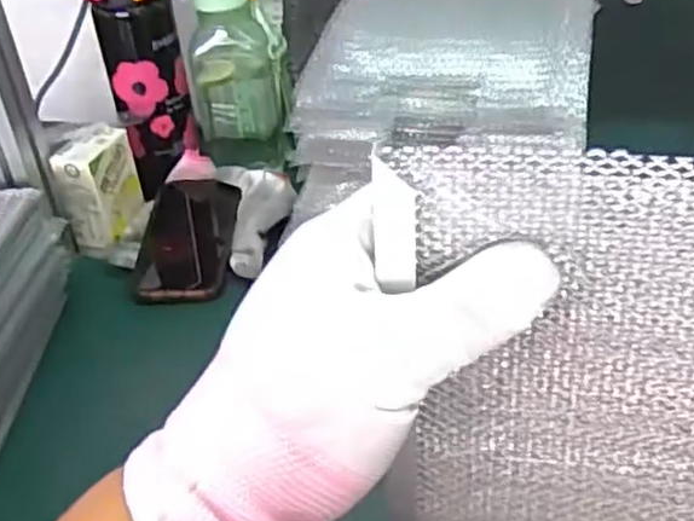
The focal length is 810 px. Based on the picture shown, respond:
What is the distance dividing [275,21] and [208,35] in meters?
0.098

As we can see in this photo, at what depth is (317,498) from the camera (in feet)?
0.713

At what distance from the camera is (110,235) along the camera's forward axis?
2.419 ft

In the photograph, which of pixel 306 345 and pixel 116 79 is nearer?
pixel 306 345

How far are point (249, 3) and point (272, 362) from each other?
57.9 cm

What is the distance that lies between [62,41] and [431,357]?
2.551ft

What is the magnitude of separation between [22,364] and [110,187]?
0.183m

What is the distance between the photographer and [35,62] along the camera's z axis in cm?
84.1

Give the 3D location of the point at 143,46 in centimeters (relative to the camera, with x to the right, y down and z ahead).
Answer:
(-18.7, -19.7, 73.8)

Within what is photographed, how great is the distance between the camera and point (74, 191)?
717mm

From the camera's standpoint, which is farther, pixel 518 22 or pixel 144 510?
pixel 518 22

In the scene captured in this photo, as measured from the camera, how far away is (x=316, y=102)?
0.591 metres

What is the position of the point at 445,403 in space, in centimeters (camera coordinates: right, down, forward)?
(3.1, 4.5, 25.7)

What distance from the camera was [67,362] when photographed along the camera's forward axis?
708 mm

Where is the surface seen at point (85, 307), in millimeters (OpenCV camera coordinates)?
(-239, 43, 733)

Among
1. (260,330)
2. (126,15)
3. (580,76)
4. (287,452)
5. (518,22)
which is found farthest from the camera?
(126,15)

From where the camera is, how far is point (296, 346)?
0.228 metres

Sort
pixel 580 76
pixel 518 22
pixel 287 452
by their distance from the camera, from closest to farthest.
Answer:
pixel 287 452
pixel 580 76
pixel 518 22

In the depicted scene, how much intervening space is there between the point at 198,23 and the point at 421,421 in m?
0.591

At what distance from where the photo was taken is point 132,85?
74.6cm

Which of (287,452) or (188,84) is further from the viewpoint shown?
(188,84)

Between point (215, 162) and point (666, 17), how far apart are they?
2.369 feet

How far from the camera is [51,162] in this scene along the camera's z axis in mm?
707
